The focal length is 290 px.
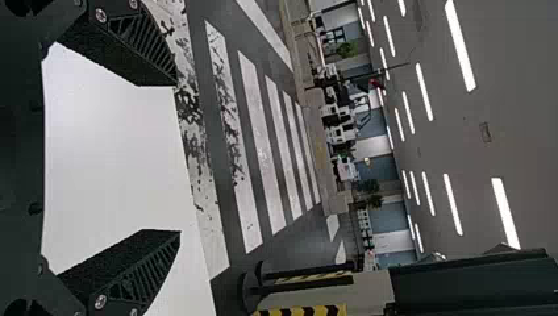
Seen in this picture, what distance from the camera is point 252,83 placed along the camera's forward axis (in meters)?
3.701

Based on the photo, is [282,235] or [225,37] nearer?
[225,37]

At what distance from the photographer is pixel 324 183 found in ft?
22.349

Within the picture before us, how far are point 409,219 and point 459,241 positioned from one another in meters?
7.268

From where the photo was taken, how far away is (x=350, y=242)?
33.224 ft

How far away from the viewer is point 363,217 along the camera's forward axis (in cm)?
1313.3

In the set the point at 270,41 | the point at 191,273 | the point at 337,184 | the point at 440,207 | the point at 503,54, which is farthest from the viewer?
the point at 337,184

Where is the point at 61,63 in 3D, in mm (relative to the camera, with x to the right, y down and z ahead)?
(-361, -151, 459)

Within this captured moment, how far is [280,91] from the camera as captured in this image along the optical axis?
5.085 metres

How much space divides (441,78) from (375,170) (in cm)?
897.7

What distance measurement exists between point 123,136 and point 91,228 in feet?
0.602

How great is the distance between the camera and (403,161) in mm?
11078

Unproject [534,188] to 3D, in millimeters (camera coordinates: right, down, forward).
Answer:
(2466, 316, 2779)

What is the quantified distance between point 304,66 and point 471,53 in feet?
13.809

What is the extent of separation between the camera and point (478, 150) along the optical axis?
12.881 ft

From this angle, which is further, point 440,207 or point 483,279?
point 440,207

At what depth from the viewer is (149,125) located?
62.3cm

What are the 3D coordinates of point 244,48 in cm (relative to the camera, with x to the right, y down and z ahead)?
(-51.1, -141.2, 370.2)

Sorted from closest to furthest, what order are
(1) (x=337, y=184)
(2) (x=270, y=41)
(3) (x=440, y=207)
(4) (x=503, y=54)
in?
(4) (x=503, y=54)
(2) (x=270, y=41)
(3) (x=440, y=207)
(1) (x=337, y=184)

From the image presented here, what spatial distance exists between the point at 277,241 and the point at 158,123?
285.9 centimetres

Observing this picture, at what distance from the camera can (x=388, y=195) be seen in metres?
13.171

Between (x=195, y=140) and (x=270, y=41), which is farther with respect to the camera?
(x=270, y=41)

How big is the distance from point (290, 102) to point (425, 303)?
4.632 meters
